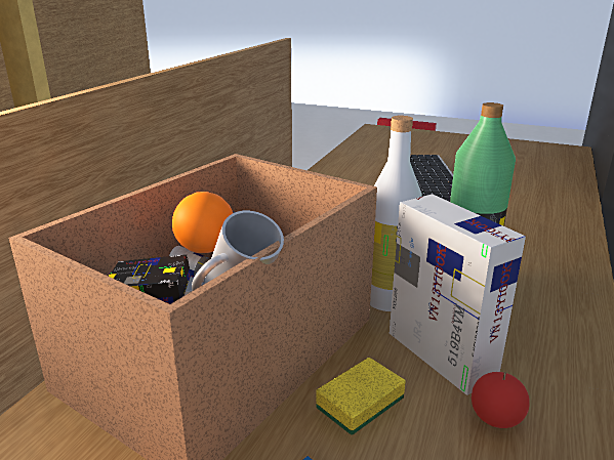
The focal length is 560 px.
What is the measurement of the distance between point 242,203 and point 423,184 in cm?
58.4

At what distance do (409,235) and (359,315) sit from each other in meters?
0.160

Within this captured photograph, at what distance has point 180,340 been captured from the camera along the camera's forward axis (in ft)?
1.675

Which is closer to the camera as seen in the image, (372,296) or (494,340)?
(494,340)

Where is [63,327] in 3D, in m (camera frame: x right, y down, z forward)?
(-0.273, 0.109, 0.623)

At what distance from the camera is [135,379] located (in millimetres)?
567

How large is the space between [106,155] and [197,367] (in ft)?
2.532

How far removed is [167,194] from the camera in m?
0.791

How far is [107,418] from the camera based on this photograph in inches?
25.22

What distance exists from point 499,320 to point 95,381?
48.1 cm

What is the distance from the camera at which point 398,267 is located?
2.548ft

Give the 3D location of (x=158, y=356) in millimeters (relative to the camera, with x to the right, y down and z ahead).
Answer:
(-140, 119, 525)

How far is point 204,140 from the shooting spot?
5.013 ft

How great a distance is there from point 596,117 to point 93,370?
5.489 ft

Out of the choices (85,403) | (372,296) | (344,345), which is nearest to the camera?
(85,403)

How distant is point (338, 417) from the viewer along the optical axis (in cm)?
66.0

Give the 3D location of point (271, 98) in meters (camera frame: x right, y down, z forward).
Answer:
(-0.120, -0.439, 1.867)

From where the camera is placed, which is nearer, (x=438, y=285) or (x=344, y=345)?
(x=438, y=285)

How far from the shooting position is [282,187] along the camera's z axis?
859 millimetres

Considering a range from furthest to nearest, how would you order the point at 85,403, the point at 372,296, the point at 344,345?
the point at 372,296
the point at 344,345
the point at 85,403

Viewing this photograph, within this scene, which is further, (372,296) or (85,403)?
(372,296)

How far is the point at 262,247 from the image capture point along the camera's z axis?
2.140 ft

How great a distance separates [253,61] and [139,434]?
4.365ft
